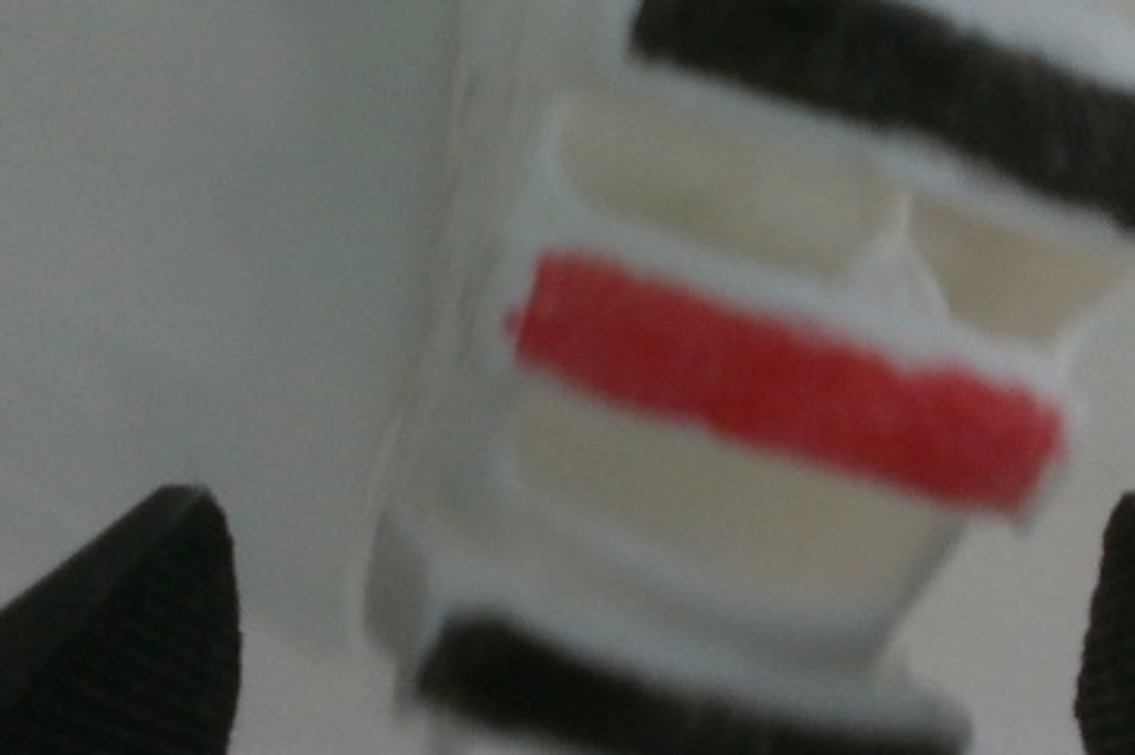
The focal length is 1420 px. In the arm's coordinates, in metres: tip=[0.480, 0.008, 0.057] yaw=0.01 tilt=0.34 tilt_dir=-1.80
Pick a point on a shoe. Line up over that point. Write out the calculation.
Shoe: at (841, 256)
Where the gripper would land: (664, 599)
Error right in the picture ~ 0.011 m
Error up in the picture ~ 0.030 m
Picture right, in the arm's axes = (cos(yaw), sin(yaw)) = (cos(0.01), sin(0.01)) = (1.000, 0.010)
Picture up, in the arm's axes = (-sin(yaw), cos(yaw)) = (-0.010, 1.000)
Move = error right * picture right + error up * picture up = 0.011 * (1.000, 0.010) + 0.030 * (-0.010, 1.000) = (0.011, 0.030) m
Goal = tip + move = (0.480, 0.008) + (0.011, 0.030) = (0.491, 0.038) m
Distance to move = sqrt(0.011**2 + 0.030**2) = 0.032 m
Already lined up (within 0.02 m)? 0.032 >= 0.02, so no
